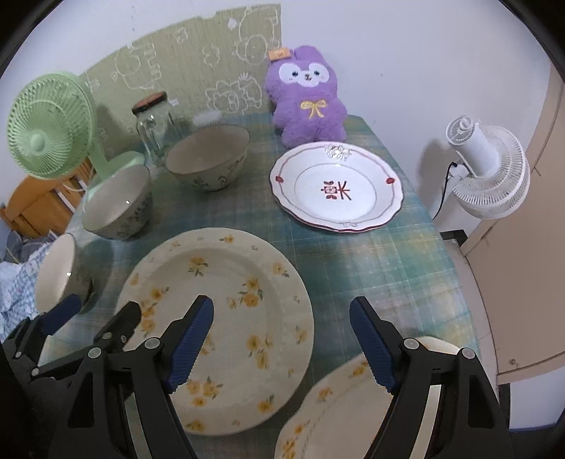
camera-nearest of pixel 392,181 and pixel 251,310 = pixel 251,310
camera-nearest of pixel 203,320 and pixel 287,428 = pixel 203,320
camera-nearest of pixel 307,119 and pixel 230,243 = pixel 230,243
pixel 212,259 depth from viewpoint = 22 centimetres
